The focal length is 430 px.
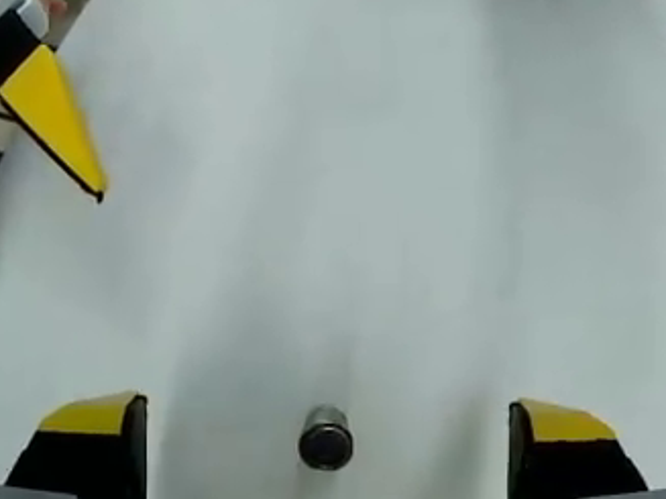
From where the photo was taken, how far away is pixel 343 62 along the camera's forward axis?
22.0 cm

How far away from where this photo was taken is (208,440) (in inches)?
6.31

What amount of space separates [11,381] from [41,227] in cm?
8.2

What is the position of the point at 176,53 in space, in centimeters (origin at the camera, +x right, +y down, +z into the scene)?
(-9.2, -11.3, 22.2)

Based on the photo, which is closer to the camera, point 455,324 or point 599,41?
point 455,324

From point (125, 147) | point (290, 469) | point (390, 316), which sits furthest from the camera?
point (125, 147)

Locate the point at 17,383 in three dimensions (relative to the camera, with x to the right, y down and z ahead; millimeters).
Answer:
(-152, 69, 161)

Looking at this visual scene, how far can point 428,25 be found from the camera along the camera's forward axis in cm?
23.2

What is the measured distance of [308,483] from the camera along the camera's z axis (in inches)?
6.15

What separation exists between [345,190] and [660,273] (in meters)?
0.180

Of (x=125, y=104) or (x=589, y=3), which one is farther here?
(x=589, y=3)

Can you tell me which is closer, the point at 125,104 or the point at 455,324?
the point at 455,324

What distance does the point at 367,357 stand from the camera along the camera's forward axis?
173 millimetres

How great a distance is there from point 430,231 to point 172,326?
12.1 centimetres

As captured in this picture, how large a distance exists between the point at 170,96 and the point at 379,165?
0.119 metres

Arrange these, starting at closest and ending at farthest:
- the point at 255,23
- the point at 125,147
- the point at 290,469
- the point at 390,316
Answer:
the point at 290,469 → the point at 390,316 → the point at 125,147 → the point at 255,23

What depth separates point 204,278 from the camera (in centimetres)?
18.2

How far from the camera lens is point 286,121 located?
0.679ft

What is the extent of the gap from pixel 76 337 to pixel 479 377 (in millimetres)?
180

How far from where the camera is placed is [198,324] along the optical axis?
176mm

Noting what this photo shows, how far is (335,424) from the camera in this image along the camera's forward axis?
0.095 metres

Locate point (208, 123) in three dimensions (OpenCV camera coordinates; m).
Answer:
(-0.063, -0.064, 0.206)

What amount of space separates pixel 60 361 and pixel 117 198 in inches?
3.33
